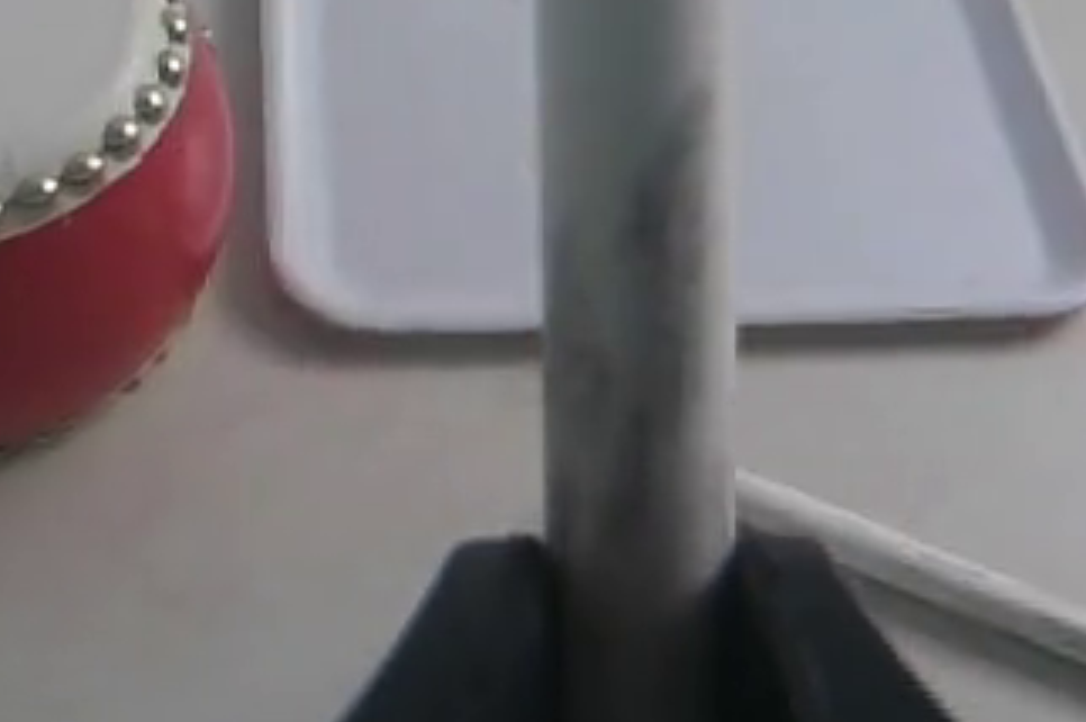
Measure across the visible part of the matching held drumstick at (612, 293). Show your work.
True size ≈ 1.2 cm
Edge pixels: (544, 293), (730, 293)
Size in pixels = 730 − 544 = 186 px
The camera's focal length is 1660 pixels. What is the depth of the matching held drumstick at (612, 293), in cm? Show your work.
Depth = focal length × true size ÷ size in pixels = 1660 × 1.2 ÷ 186 = 10.7 cm
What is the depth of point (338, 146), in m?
0.49
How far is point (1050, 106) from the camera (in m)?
0.54
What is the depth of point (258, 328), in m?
0.45
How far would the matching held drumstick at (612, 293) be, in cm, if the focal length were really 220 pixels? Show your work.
Depth = focal length × true size ÷ size in pixels = 220 × 1.2 ÷ 186 = 1.4 cm
